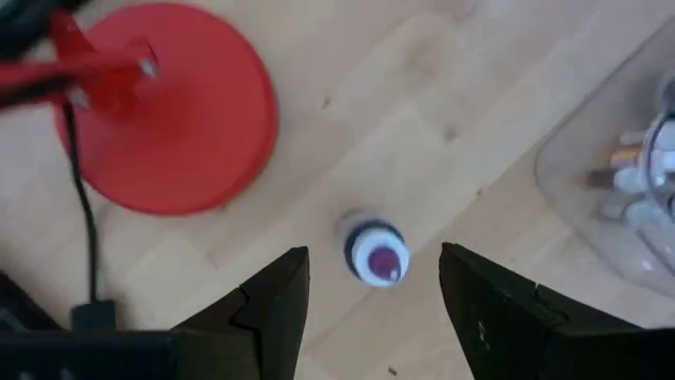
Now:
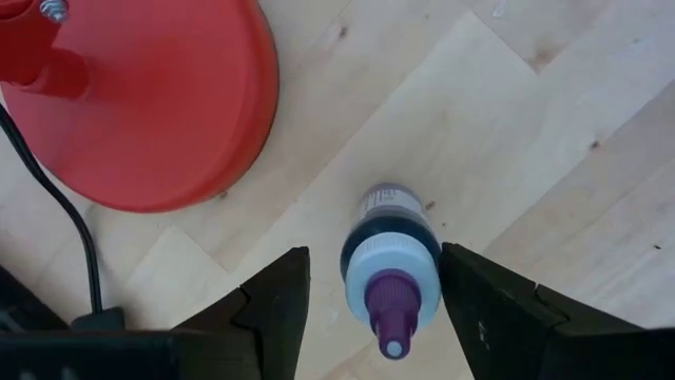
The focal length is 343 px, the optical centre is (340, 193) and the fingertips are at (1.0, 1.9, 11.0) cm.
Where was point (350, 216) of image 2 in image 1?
[325, 232]
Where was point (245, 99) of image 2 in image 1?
[257, 138]
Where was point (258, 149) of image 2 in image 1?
[258, 175]
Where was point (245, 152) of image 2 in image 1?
[248, 176]
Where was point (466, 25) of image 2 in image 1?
[406, 109]
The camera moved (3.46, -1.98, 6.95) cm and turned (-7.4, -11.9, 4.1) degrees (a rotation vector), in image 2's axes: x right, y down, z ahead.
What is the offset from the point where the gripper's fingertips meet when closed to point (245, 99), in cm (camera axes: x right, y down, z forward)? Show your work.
Match in image 1: (257, 138)
Lens distortion: small
With the camera's turn undone = (257, 138) rotated by (7.4, 11.9, -4.1) degrees = (323, 97)
Parallax in x = 323 - 245 = 78 px
Pixels from centre = 323 - 340 = -17 px
Depth = (focal length * move right - pixels from centre * move ahead) / parallax = (343 * 3.46 - (-17) * 6.95) / 78 = (1186.78 - (-118.15)) / 78 = 1304.93 / 78 = 16.7 cm
Right of the camera = (x - centre x) * depth / focal length = (245 - 340) * 16.7 / 343 = -4.6 cm
Down from the camera = (y - centre y) * depth / focal length = (99 - 193) * 16.7 / 343 = -4.6 cm
From the fingertips = (right, down, depth) - fingertips = (-4.6, -4.6, 16.7) - (1.0, 1.9, 11.0) = (-5.6, -6.5, 5.7) cm
Between the fingers? no
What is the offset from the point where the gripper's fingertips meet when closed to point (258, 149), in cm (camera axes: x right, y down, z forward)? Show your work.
Match in image 1: (258, 175)
Lens distortion: small
With the camera's turn undone = (258, 175) rotated by (7.4, 11.9, -4.1) degrees = (328, 134)
Parallax in x = 328 - 258 = 70 px
Pixels from centre = 328 - 340 = -12 px
Depth = (focal length * move right - pixels from centre * move ahead) / parallax = (343 * 3.46 - (-12) * 6.95) / 70 = (1186.78 - (-83.4)) / 70 = 1270.18 / 70 = 18.1 cm
Right of the camera = (x - centre x) * depth / focal length = (258 - 340) * 18.1 / 343 = -4.3 cm
Down from the camera = (y - centre y) * depth / focal length = (149 - 193) * 18.1 / 343 = -2.3 cm
From the fingertips = (right, down, depth) - fingertips = (-4.3, -2.3, 18.1) - (1.0, 1.9, 11.0) = (-5.3, -4.2, 7.1) cm
Between the fingers? no
